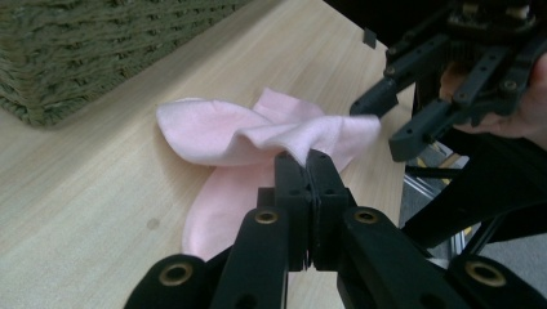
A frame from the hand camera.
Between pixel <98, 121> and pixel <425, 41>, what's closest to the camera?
That's pixel <98, 121>.
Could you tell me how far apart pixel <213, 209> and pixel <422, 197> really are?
Looks like 139.5 centimetres.
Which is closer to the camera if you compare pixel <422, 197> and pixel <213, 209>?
It looks like pixel <213, 209> is nearer.
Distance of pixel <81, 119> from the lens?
It's roughly 16.1 centimetres from the lens.
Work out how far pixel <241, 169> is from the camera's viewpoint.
17.7 centimetres.
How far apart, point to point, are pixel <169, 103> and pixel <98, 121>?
Around 4.2 centimetres, point to point.
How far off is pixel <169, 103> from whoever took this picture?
17.8 centimetres.
